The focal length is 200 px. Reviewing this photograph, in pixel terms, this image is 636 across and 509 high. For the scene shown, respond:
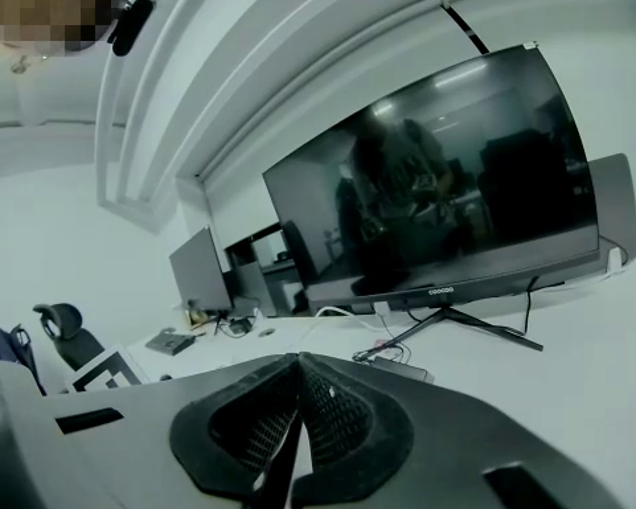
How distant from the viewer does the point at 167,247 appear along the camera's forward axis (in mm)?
1514

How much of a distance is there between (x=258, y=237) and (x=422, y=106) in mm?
1086

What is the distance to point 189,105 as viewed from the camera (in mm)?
826

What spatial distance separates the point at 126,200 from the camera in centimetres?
139.3

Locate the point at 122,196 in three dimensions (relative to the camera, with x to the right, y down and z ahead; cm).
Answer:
(-179.3, -55.9, 130.3)

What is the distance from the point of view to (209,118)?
83.4 centimetres

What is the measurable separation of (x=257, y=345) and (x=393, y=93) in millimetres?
721

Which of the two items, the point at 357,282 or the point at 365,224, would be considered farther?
the point at 357,282

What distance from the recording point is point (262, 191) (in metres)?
1.04

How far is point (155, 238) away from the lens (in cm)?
157.5

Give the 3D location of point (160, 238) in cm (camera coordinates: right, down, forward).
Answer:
(-151.6, -16.2, 158.2)

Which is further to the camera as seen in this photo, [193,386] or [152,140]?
[152,140]

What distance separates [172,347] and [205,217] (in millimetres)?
953

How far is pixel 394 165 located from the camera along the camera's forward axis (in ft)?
1.05

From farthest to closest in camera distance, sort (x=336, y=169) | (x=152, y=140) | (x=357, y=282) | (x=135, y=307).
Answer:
(x=135, y=307) > (x=152, y=140) > (x=357, y=282) > (x=336, y=169)

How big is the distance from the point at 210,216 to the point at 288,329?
3.710ft

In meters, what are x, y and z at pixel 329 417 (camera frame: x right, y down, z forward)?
(0.007, 0.072, 0.074)

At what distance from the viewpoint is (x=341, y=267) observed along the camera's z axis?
0.42 m

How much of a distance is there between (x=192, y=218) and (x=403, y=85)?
141.6cm

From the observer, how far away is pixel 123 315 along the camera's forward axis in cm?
120.6

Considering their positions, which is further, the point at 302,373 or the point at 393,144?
the point at 393,144

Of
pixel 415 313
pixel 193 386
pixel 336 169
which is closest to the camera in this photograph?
pixel 193 386

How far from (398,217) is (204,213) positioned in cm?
139.3
